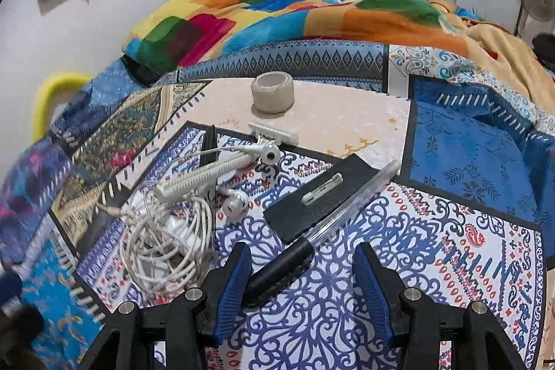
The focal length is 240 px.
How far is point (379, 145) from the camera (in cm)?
16.2
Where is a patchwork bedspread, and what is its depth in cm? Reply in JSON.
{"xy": [480, 182], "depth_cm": 13.7}
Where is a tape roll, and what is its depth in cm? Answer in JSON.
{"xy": [271, 93], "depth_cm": 17.6}
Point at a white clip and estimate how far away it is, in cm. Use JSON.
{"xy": [319, 194], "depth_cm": 13.9}
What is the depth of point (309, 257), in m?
0.120
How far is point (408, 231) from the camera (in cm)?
12.3
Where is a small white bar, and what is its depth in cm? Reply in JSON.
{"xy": [273, 132], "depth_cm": 16.6}
